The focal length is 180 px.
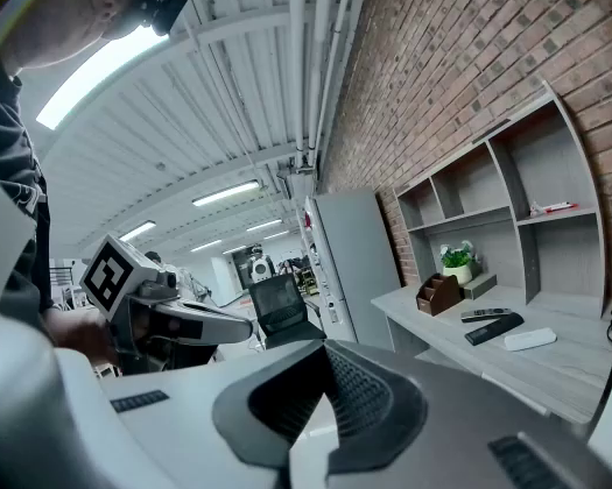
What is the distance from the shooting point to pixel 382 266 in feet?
4.37

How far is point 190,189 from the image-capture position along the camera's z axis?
2.78 m

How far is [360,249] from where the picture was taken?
1.34 metres

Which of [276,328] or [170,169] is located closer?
[276,328]

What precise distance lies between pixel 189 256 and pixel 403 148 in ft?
16.29

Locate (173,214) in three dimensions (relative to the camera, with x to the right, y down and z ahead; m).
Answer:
(-2.994, -0.696, 3.516)

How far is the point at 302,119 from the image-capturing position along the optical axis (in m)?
1.84

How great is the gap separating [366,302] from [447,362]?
72.1 cm

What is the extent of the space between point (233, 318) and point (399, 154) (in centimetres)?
126.8

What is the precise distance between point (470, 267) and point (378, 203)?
103.1cm

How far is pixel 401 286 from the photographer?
1446 mm

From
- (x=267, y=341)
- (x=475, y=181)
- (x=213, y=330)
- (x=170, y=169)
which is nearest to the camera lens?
(x=213, y=330)

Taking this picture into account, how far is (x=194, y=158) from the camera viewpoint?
7.718 ft

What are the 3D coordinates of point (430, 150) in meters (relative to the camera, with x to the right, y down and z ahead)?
(0.635, -0.504, 0.733)

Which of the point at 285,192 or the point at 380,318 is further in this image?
the point at 285,192

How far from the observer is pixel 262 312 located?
1610mm

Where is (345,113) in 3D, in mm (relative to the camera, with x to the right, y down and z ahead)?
(368, -1322, 1525)

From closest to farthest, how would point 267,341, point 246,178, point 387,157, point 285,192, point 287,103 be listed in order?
point 387,157, point 267,341, point 287,103, point 246,178, point 285,192

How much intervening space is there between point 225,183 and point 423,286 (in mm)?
3586

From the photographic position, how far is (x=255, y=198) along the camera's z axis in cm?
405.4

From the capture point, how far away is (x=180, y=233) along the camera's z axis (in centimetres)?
403.4

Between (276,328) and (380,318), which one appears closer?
(380,318)

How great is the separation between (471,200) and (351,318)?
1132 millimetres
